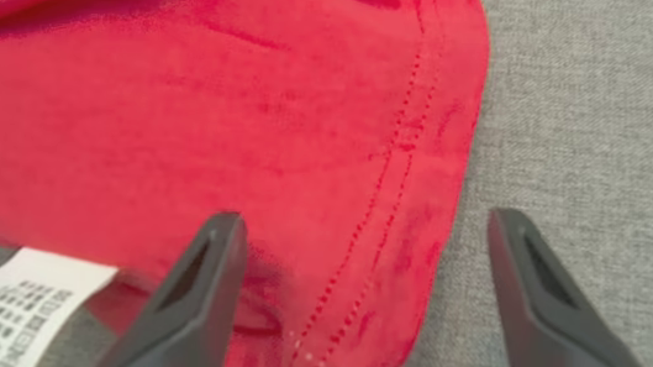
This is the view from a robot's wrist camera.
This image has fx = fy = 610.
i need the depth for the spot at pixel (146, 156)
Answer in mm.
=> 135mm
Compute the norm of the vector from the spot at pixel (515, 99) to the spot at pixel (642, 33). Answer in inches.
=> 1.7in
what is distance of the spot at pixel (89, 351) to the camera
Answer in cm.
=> 14.3cm
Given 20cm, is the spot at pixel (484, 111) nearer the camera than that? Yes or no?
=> yes
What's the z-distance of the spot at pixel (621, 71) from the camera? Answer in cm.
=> 16.3cm
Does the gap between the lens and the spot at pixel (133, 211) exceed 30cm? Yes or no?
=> no
